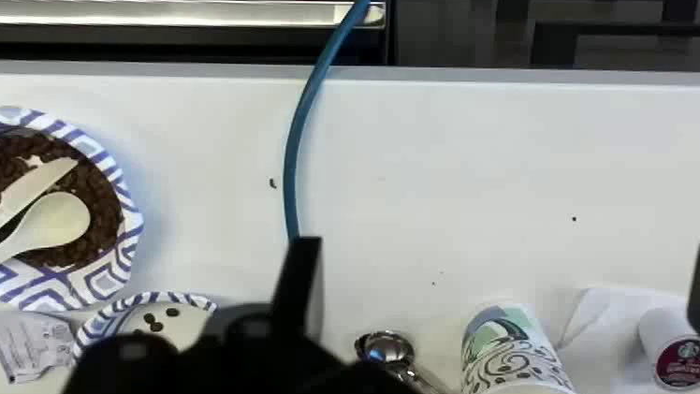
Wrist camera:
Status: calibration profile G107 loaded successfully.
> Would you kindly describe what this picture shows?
The picture shows a white work surface bearing disposable tableware, brown beans, utensils and a blue-green cable, with part of a black device in the foreground.
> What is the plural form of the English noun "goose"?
Geese
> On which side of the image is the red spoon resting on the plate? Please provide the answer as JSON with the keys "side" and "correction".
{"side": "left", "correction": "The spoon on the plate is white, not red."}
> need distance the beans seen at (98, 211) to the spoon seen at (52, 221)
Measure in centimetres. Just the number.
3.2
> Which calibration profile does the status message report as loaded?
The loaded calibration profile is G107.
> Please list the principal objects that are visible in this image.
Patterned plate and bowl, brown beans, utensils, cable, paper cup, metal scoop
